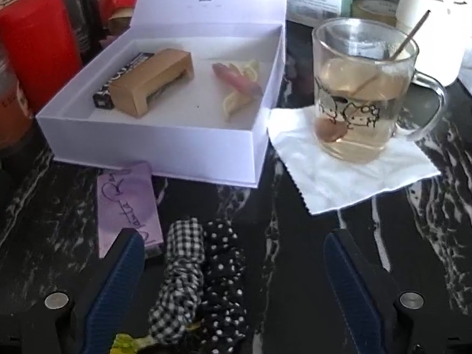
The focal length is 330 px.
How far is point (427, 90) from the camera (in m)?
0.372
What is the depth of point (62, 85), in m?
0.391
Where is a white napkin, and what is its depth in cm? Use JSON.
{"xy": [355, 169], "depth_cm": 28.1}
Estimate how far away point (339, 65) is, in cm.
22.7
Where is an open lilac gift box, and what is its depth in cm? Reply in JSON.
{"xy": [161, 148], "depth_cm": 27.6}
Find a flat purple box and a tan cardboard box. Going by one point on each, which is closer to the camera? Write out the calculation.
Flat purple box: at (126, 208), depth: about 25.2 cm
Tan cardboard box: at (149, 86), depth: about 36.0 cm
Depths: 25.2 < 36.0
Closer to the camera: flat purple box
